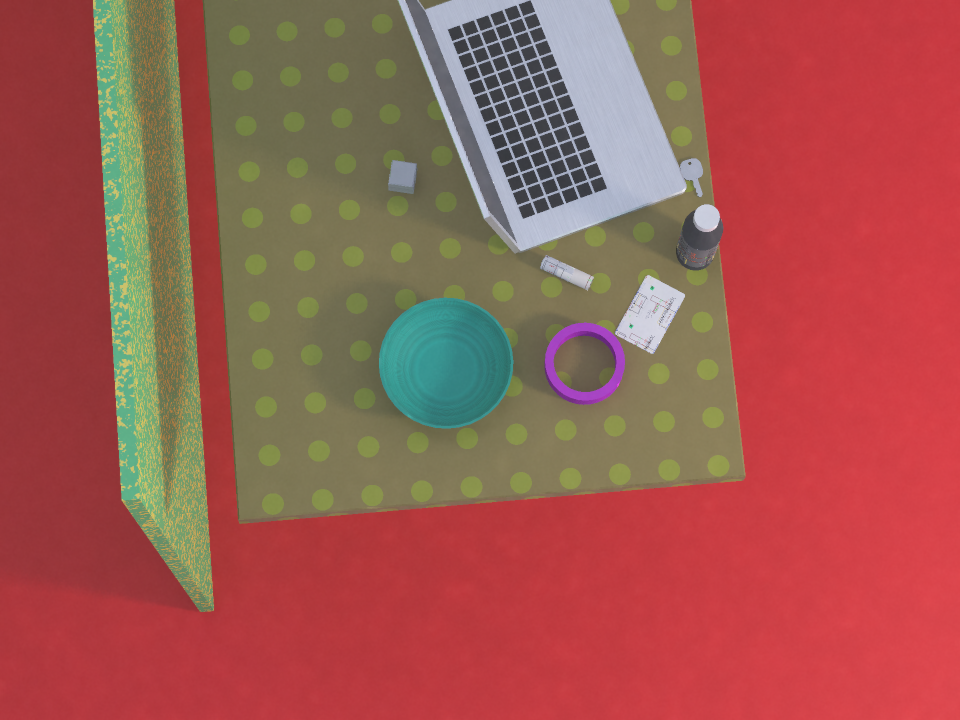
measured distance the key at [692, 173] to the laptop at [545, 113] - 0.20m
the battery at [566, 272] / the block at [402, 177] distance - 0.23m
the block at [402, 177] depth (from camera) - 3.16m
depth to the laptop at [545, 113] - 3.20m
